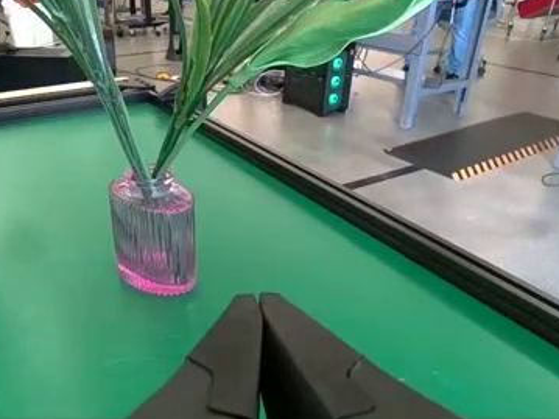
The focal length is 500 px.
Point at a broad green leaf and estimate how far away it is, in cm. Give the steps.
Pixel: (332, 24)
Edge pixels: (327, 2), (348, 43)
Size in pixels = √((348 - 327)² + (43 - 2)²) = 46 px
Real size ≈ 2.1 cm
Distance from the camera = focal length · real size / size in pixels = 500 · 2.1 / 46 = 22.8 cm
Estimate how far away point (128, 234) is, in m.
0.34
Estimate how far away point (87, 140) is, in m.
0.62
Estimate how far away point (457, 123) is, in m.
3.25
